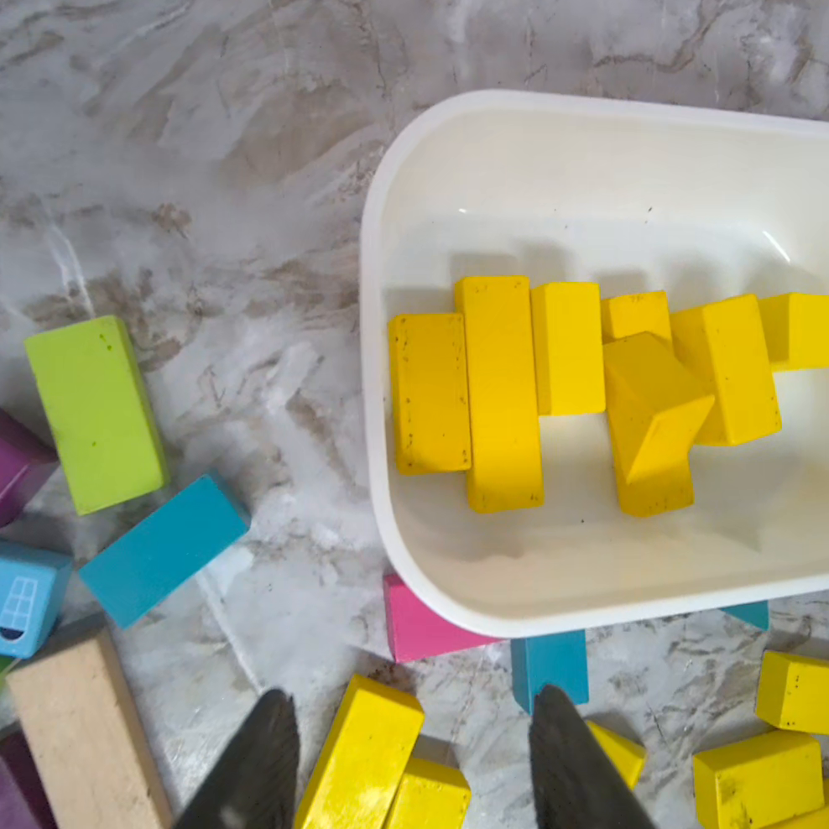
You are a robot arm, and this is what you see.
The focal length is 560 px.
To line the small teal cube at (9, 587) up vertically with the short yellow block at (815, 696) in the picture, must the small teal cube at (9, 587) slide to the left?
No
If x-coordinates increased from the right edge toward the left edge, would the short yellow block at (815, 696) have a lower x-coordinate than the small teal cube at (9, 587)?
Yes
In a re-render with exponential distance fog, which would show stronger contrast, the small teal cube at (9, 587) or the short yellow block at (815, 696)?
The small teal cube
